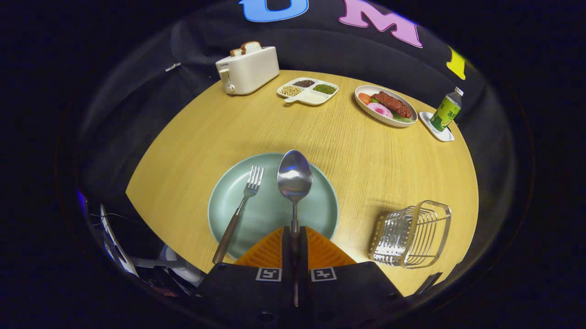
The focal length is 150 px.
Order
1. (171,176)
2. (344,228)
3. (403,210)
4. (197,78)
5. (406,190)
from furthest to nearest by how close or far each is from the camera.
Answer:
1. (197,78)
2. (171,176)
3. (406,190)
4. (344,228)
5. (403,210)

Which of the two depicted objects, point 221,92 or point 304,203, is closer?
point 304,203

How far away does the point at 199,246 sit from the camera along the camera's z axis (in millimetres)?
205

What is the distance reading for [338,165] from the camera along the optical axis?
0.896 feet

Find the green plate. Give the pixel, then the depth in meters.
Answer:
(316, 214), 0.223 meters

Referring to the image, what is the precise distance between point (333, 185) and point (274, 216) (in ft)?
0.38

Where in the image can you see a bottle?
[447, 109]

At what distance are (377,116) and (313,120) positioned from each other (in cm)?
16.9

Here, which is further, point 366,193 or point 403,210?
point 366,193

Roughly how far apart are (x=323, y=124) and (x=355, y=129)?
2.98 inches

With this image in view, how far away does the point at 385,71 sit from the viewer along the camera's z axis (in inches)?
15.64

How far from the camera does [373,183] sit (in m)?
0.25

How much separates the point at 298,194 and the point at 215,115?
40.4 cm

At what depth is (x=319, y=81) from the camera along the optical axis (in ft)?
1.39

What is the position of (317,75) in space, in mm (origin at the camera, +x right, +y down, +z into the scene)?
(80, -437, 483)

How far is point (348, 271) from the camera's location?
2.36 inches

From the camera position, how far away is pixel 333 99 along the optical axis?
387 millimetres

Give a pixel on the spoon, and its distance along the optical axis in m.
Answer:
[295, 176], 0.174 m

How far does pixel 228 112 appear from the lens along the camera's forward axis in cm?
38.8

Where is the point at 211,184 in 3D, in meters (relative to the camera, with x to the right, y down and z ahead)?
(-0.173, 0.032, 0.269)
